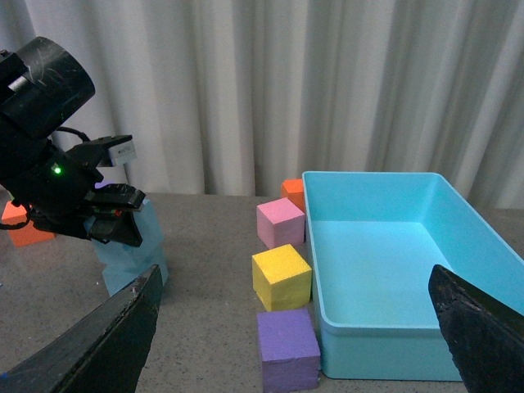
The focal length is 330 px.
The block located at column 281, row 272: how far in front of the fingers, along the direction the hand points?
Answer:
9.2in along the approach axis.
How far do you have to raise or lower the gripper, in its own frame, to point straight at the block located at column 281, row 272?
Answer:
Move the gripper 8.4in down.
